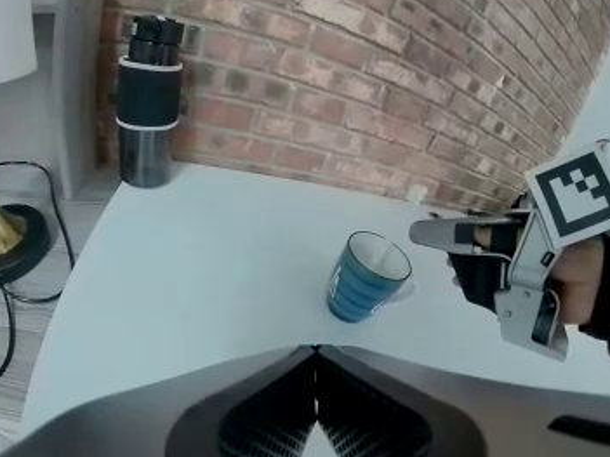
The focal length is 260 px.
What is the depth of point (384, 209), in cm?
61.6
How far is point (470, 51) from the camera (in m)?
0.474
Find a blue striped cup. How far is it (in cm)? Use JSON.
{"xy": [365, 278], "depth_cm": 25.1}
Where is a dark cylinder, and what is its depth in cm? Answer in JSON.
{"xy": [148, 103], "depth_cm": 29.6}
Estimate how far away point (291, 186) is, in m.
0.543
